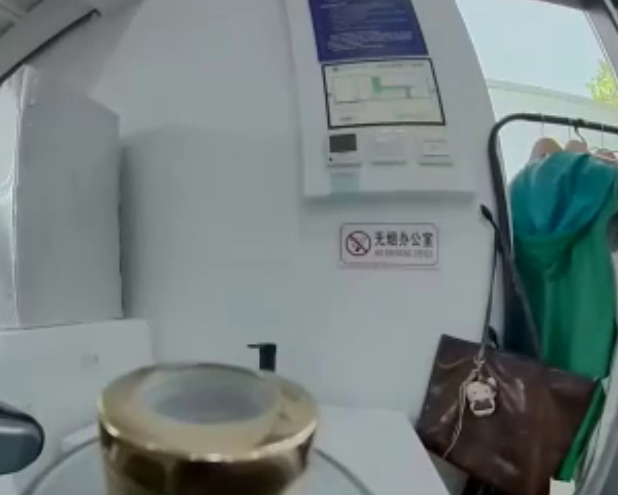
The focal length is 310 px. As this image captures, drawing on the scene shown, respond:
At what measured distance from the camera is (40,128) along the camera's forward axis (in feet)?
1.93

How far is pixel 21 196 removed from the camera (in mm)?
517

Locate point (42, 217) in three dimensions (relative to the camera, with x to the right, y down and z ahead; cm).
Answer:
(-58.8, -11.5, 56.5)

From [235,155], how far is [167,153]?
232 millimetres

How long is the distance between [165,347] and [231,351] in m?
0.22

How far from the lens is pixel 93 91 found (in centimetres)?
106.7

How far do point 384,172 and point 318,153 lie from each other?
167 millimetres

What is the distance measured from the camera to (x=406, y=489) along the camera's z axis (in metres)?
0.39

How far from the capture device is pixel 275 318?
81.8 centimetres

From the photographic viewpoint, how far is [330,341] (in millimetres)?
793

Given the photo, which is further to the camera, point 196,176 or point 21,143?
point 196,176

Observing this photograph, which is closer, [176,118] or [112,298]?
[112,298]

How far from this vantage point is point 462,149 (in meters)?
0.81

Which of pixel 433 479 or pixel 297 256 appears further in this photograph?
pixel 297 256

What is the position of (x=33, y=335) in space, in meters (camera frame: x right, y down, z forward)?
(-0.529, 0.139, 0.435)

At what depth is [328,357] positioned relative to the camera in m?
0.78

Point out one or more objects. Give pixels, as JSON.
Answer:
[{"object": "gold cap", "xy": [209, 460]}]

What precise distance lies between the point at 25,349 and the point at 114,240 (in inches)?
17.98
